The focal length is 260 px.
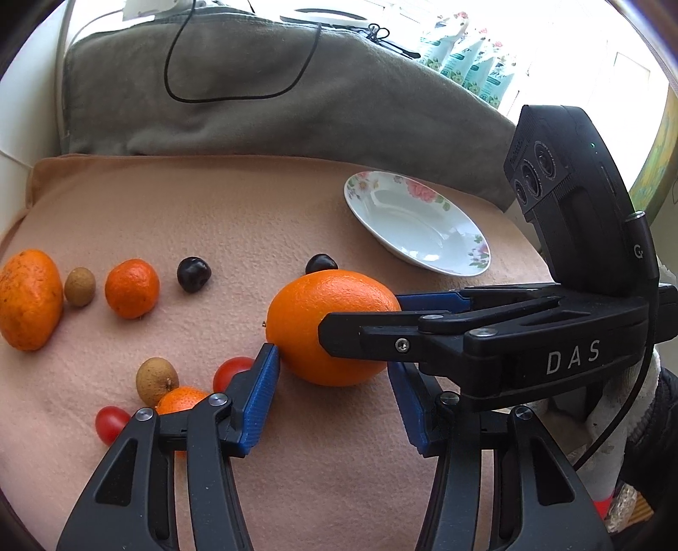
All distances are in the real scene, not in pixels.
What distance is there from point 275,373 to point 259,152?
27.3 centimetres

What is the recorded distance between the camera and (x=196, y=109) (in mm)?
222

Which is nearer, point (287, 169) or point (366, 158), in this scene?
point (287, 169)

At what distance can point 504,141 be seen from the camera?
13.36 inches

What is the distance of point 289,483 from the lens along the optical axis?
10.3 centimetres

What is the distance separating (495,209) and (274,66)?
1.560 feet

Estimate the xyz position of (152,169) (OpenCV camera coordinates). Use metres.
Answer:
(-0.219, -0.135, 0.237)

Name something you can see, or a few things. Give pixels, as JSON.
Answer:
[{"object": "larger rough-skinned tangerine", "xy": [28, 299]}]

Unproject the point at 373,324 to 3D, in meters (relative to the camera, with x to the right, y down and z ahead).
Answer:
(0.015, 0.016, 0.097)

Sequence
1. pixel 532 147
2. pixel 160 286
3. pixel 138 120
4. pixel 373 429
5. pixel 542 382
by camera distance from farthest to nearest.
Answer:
pixel 138 120 → pixel 160 286 → pixel 373 429 → pixel 532 147 → pixel 542 382

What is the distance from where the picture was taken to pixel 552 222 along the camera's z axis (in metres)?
0.092

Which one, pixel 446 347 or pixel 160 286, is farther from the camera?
pixel 160 286

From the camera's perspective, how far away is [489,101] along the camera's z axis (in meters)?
0.430

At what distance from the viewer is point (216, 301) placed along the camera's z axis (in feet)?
0.548

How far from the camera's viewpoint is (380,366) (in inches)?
4.93

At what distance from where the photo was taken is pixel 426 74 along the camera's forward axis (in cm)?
24.5

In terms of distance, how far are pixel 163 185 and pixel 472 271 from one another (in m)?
0.334
